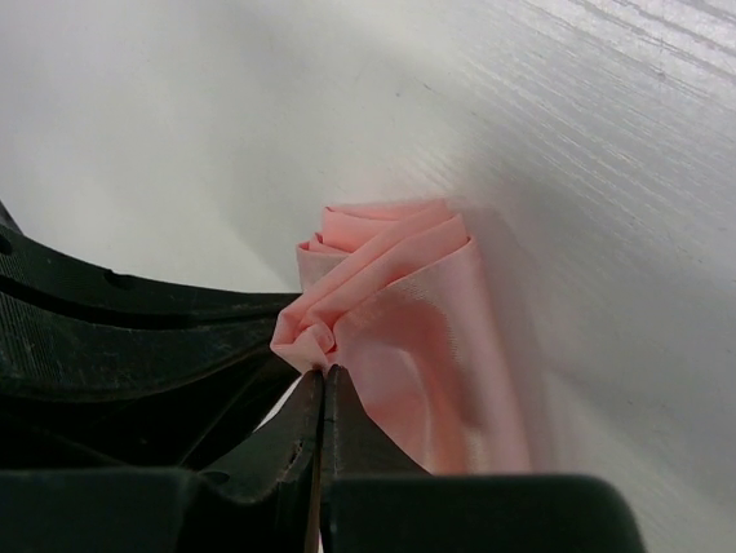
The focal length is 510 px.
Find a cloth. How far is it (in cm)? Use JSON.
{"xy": [393, 309], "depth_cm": 15.6}
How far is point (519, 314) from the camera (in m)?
0.158
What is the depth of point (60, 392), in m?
0.097
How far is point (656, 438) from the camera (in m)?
0.139
